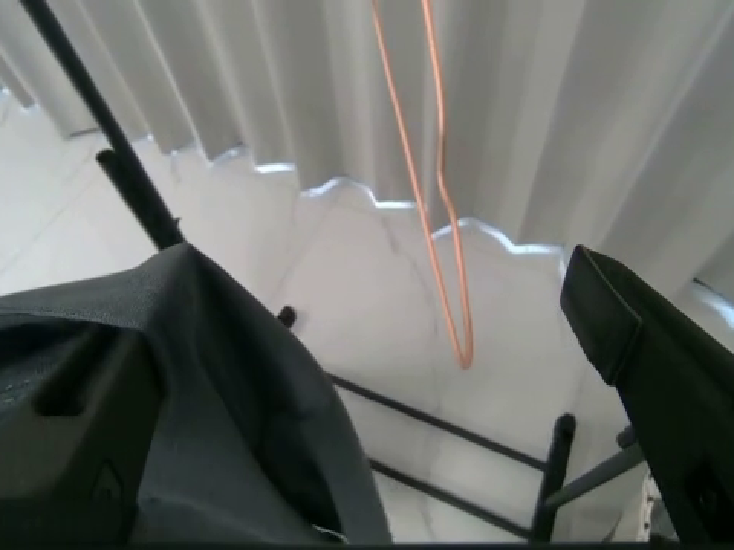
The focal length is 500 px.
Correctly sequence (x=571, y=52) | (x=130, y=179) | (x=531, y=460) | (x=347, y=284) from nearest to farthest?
(x=130, y=179), (x=571, y=52), (x=531, y=460), (x=347, y=284)

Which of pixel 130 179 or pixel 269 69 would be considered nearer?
pixel 130 179

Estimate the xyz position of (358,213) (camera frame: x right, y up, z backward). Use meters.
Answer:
(-0.027, 0.186, -1.490)

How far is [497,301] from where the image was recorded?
51.55 inches

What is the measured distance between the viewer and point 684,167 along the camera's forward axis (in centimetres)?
94.5

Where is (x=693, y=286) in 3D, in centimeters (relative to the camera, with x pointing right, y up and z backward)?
(82.6, -2.9, -128.4)

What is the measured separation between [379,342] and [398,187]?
18.26 inches

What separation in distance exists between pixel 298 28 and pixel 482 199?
0.624 m

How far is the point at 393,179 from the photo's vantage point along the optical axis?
141.9cm

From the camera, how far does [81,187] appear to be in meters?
1.594

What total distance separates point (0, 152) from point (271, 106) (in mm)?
1093

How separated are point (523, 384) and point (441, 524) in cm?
37.2

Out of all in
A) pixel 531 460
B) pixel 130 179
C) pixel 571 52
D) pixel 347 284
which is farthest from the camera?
pixel 347 284

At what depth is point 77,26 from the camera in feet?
4.344

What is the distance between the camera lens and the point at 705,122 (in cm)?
86.8

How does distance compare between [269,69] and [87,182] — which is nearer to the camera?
[269,69]

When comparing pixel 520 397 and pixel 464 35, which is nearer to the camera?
pixel 464 35

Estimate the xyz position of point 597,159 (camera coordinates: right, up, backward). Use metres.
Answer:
(0.481, 0.242, -1.057)

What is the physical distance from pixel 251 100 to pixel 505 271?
85.1cm

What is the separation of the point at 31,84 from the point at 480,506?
1815 mm

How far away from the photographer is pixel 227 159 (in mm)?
1622

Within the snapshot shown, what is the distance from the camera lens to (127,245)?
146.6 centimetres

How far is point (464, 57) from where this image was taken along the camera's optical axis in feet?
3.274
